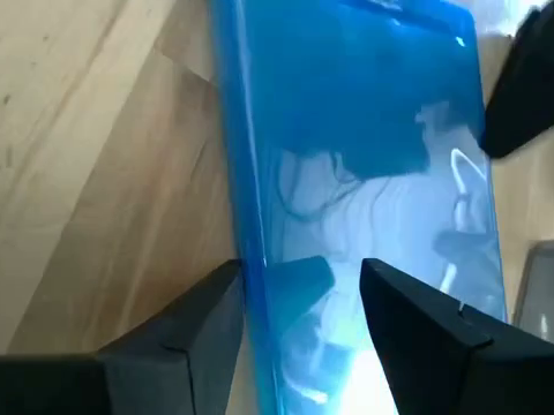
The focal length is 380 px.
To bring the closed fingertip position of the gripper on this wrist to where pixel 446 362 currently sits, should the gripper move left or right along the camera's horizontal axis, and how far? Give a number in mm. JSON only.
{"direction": "right", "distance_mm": 21}

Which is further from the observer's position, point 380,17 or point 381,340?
point 380,17

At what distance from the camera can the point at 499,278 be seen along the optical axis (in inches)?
7.12

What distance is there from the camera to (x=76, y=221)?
85 mm

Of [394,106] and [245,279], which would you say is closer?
[245,279]

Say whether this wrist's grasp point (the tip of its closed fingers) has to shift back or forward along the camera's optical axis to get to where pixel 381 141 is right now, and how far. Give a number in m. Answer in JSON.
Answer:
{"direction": "forward", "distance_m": 0.026}

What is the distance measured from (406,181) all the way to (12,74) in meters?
0.125

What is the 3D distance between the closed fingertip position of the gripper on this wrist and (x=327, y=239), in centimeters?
1.5

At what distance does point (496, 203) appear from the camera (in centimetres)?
20.2

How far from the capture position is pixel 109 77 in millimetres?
90

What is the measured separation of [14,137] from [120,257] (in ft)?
0.114

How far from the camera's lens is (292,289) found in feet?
0.363

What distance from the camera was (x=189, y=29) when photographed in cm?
10.3

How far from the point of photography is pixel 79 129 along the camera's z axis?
3.39 inches

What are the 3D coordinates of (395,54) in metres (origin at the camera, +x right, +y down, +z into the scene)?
(0.044, -0.057, 0.140)

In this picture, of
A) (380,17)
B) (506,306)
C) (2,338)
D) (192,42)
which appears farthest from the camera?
(506,306)

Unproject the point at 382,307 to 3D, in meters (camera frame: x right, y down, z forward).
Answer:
(0.025, 0.024, 0.089)

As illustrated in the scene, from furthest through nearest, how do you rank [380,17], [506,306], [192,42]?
1. [506,306]
2. [380,17]
3. [192,42]

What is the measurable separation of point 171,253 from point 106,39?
5.5cm

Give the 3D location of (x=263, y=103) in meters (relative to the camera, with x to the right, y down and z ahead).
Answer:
(-0.004, -0.030, 0.107)

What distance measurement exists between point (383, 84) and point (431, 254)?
0.225 feet

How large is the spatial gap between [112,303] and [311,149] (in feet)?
0.232

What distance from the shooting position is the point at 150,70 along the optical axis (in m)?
0.096

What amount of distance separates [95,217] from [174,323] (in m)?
0.037

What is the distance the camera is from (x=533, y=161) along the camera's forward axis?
23.3cm

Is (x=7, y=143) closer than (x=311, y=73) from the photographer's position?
Yes

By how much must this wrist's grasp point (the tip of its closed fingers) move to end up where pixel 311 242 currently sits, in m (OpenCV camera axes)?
(0.002, -0.008, 0.006)
